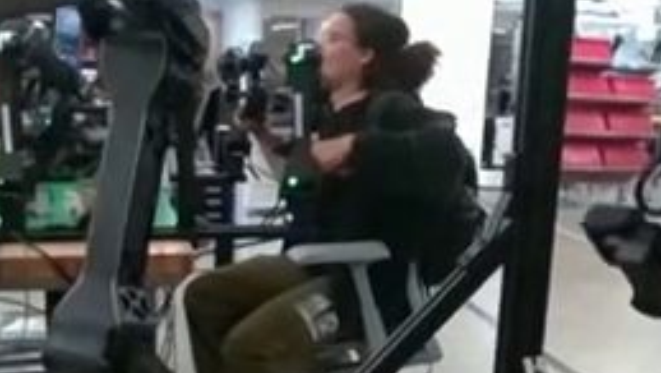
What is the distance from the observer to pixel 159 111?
0.682 meters

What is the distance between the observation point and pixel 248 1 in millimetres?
5626

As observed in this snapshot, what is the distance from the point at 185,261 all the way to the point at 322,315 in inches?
19.98

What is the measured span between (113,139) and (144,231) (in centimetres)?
7.7

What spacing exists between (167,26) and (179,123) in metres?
0.081

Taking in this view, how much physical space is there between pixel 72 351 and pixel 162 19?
269mm

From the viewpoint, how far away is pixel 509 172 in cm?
75.8

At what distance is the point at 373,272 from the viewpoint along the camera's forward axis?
7.081 feet

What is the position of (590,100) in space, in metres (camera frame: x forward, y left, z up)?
(5.836, -1.819, 0.588)

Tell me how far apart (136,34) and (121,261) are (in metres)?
0.180

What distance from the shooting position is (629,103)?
5.778 metres

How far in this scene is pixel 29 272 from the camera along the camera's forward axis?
64.84 inches

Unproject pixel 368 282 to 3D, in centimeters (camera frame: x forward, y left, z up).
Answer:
(213.1, -9.9, -25.0)

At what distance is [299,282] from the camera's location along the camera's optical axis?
2.294m

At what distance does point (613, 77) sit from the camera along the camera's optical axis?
18.925ft

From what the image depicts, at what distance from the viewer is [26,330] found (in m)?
2.902

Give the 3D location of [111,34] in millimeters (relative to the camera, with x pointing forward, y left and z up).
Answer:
(678, 174, 119)
